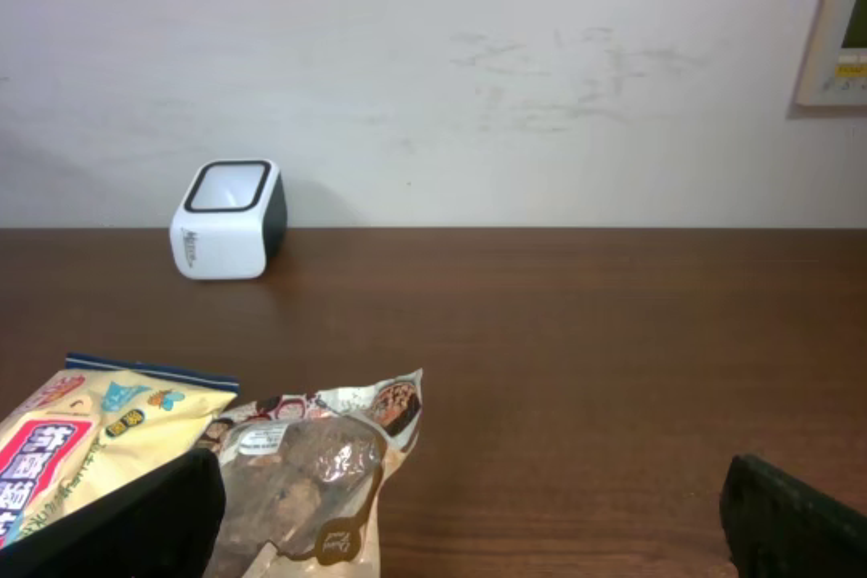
What advance is still needed to bring the fingertips level with the packet at (x=116, y=415)?
A: 49.2 centimetres
B: 16.8 centimetres
C: 28.8 centimetres
Answer:
B
Can you confirm the packet at (x=116, y=415) lies to the right of the end effector?
A: No
B: Yes
Answer:
A
